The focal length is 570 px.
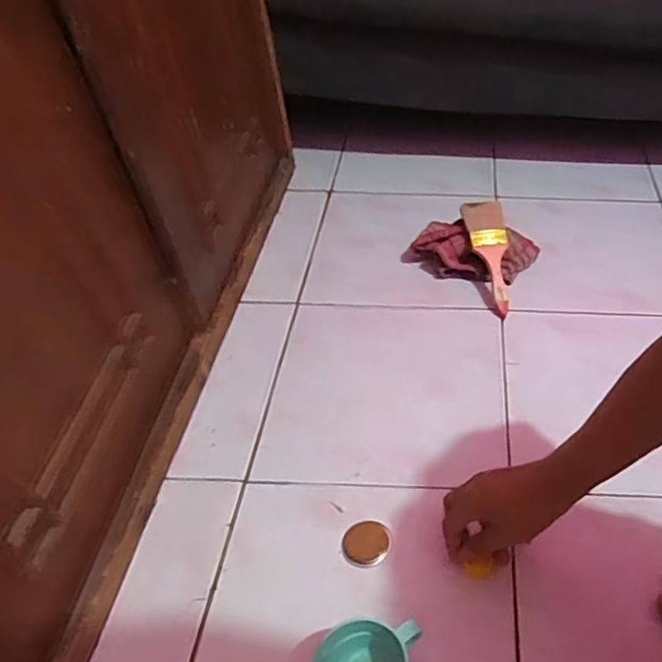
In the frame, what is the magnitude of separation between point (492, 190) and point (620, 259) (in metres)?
0.283

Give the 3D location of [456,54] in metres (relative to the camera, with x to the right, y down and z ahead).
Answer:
(0.204, -0.433, 0.912)

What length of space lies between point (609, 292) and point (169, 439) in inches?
25.13

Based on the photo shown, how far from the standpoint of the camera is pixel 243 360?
814 millimetres

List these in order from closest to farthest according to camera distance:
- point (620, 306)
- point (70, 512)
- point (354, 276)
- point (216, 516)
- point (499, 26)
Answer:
point (70, 512) → point (216, 516) → point (620, 306) → point (354, 276) → point (499, 26)

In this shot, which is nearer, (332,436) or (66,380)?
(66,380)

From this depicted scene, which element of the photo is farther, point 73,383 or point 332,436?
point 332,436

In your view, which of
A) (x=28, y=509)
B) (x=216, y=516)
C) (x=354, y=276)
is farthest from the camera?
(x=354, y=276)

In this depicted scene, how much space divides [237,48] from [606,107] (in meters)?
0.604

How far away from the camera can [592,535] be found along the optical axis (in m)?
0.548

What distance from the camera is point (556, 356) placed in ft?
2.418

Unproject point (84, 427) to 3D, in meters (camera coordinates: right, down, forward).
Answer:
(-0.230, 0.097, 0.613)

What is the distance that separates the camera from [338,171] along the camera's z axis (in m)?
1.155

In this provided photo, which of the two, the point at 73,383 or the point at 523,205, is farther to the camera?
the point at 523,205

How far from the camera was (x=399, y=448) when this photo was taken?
0.670 metres

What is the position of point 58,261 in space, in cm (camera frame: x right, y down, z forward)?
(-23.6, -5.9, 58.6)

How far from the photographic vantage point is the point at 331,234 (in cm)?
102.0

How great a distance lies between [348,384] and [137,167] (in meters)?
0.334

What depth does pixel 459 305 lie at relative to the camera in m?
0.832

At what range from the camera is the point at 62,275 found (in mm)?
593

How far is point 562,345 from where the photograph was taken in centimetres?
75.1

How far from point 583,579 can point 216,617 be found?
1.194 feet

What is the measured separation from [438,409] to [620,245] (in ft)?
1.474
